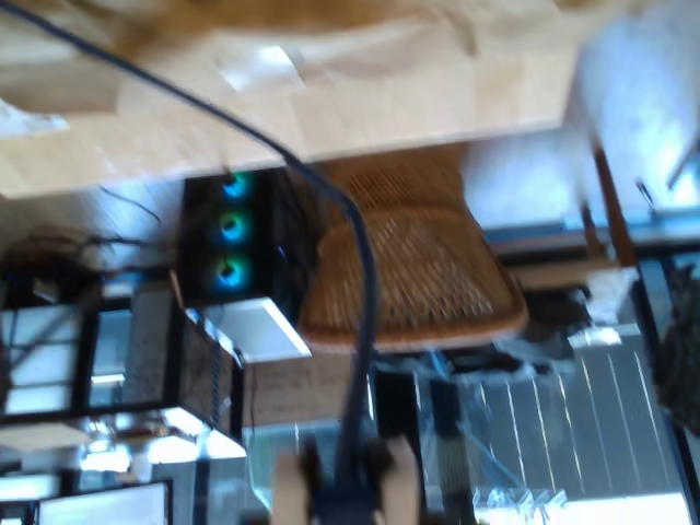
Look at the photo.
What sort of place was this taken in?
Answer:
It looks like a cluttered indoor workspace or room with a light wooden table and large windows.
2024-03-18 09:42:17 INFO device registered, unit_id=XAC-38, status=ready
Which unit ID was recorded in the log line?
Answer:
XAC-38
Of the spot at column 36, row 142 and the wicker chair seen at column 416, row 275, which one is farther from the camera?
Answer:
wicker chair seen at column 416, row 275
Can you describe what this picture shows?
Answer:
A blurry, upside-down view of a room shows a dark cable running across the frame, a woven chair, a black computer case with three glowing blue-green fans, and the edge of a light wooden table.
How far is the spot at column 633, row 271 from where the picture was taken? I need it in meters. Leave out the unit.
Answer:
1.96
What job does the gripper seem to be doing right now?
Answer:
Unclear; perhaps handling a dark cable
